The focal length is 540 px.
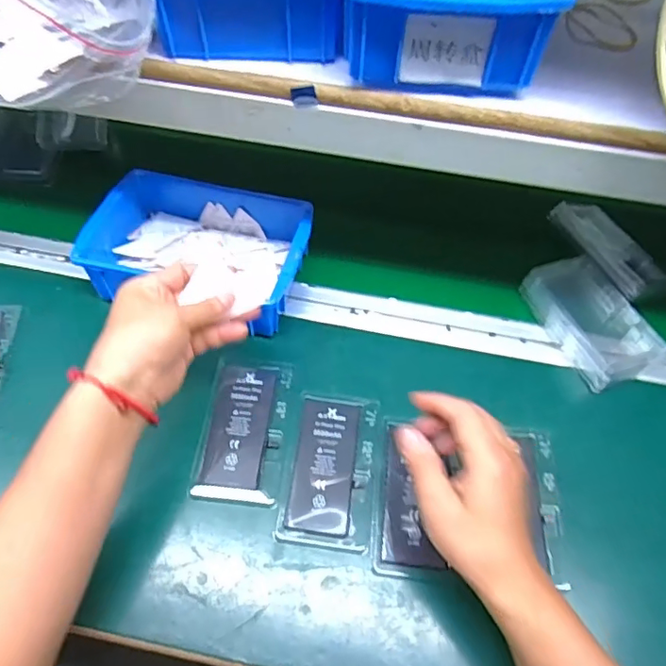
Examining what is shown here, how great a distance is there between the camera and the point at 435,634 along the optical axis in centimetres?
40.0

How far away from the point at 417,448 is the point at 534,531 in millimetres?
150

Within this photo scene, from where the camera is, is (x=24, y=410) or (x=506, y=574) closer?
(x=506, y=574)

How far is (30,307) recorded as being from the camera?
531 mm

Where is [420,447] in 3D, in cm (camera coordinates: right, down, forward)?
(5.9, 7.8, 36.9)

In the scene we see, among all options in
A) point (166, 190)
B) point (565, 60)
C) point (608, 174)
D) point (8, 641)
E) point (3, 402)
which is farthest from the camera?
point (166, 190)

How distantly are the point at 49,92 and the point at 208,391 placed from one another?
0.848 ft

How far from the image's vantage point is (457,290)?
0.596 meters

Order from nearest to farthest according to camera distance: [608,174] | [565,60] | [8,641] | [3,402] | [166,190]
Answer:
1. [8,641]
2. [608,174]
3. [565,60]
4. [3,402]
5. [166,190]

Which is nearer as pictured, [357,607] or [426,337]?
[357,607]

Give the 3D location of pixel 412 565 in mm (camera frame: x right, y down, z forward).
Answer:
(62, 180, 421)

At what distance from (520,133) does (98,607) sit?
0.454 metres

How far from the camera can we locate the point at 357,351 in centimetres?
52.3

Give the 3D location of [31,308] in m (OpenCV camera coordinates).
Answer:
(-0.294, -0.024, 0.530)

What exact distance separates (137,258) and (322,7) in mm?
299

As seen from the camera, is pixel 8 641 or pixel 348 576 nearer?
pixel 8 641

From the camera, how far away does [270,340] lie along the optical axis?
1.723 ft

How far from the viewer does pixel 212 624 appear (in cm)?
40.1

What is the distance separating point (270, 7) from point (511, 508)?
1.162 ft

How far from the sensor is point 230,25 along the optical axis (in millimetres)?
361

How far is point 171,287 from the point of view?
408 mm

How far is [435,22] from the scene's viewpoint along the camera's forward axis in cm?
32.6

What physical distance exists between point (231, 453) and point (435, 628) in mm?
208
